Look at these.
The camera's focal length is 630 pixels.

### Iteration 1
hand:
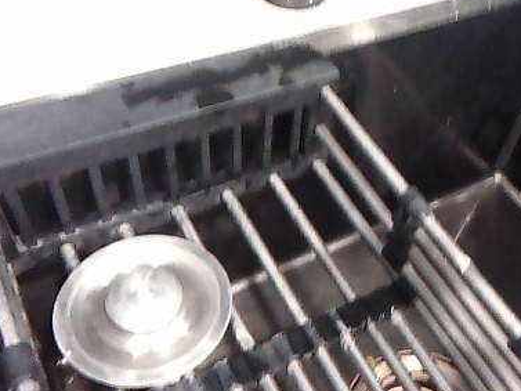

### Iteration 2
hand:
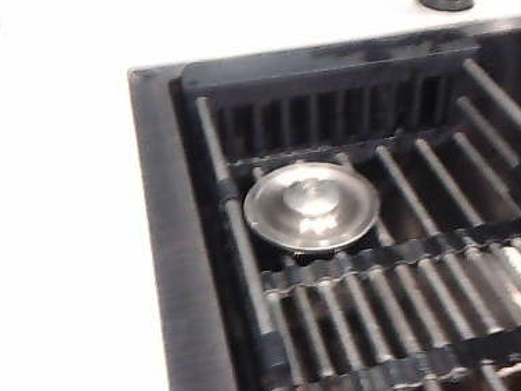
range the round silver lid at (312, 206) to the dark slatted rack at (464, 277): 10.2 cm
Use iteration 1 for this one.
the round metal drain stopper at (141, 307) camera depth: 32.0 cm
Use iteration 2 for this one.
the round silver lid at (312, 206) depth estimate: 39.1 cm
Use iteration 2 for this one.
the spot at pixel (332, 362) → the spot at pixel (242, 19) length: 28.4 cm
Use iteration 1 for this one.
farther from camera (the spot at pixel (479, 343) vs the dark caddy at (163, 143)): the dark caddy at (163, 143)
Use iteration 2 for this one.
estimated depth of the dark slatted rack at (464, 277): 35.6 cm
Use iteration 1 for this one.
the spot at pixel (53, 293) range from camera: 36.4 cm
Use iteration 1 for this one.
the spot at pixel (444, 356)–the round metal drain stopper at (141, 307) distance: 16.3 cm
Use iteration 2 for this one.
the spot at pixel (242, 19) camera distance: 49.9 cm
